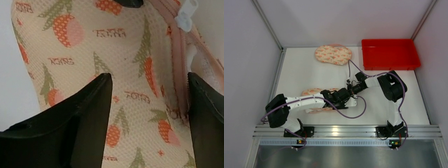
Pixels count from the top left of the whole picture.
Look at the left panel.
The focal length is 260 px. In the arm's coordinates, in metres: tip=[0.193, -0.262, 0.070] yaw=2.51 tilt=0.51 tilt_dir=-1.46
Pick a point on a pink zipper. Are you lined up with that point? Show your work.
Pink zipper: pixel (174, 52)
Where the gripper would land: (153, 71)
Error right in the image ≈ 0.013 m
Error up in the image ≈ 0.017 m
Image right, in the arm's axes = (cos(yaw), sin(yaw)) = (cos(2.51), sin(2.51)) = (-0.807, 0.590)
Image up, in the arm's axes = (-sin(yaw), cos(yaw)) = (-0.590, -0.807)
Move = error right × image right + error up × image up = 0.013 × (-0.807, 0.590) + 0.017 × (-0.590, -0.807) = (-0.021, -0.006) m
Goal = tip + move = (0.193, -0.262) + (-0.021, -0.006) = (0.172, -0.268) m
Distance to move = √((-0.021)² + (-0.006)²) = 0.022 m
Lined up (within 0.02 m)? 0.022 ≥ 0.02, so no
